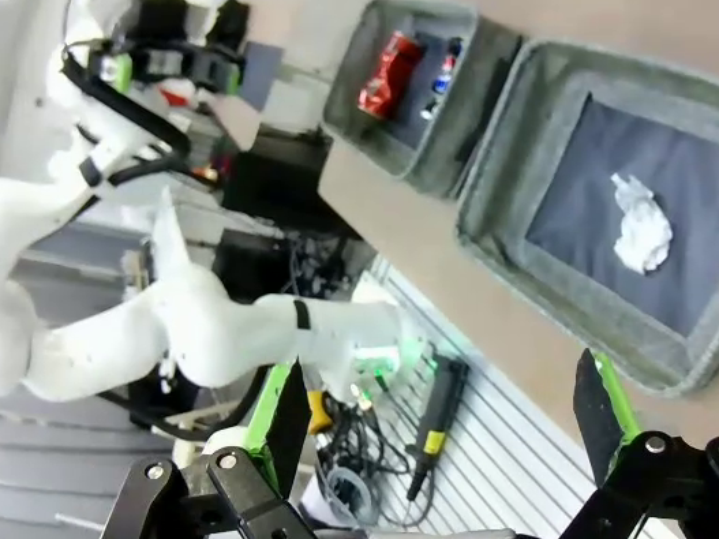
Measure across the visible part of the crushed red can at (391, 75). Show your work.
True span ≈ 12.7 cm
Opposite edges: (371, 113), (412, 39)
Span in pixels = √((412 - 371)² + (113 - 39)²) = 85 px
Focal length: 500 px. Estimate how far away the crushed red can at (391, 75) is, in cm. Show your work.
Distance from the camera = focal length · true span / span in pixels = 500 · 12.7 / 85 = 74.7 cm
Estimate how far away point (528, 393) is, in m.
0.481
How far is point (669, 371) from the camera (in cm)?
35.0
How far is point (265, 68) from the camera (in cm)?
177.0
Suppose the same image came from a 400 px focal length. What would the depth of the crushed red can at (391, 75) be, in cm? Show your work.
Distance from the camera = focal length · true span / span in pixels = 400 · 12.7 / 85 = 59.8 cm
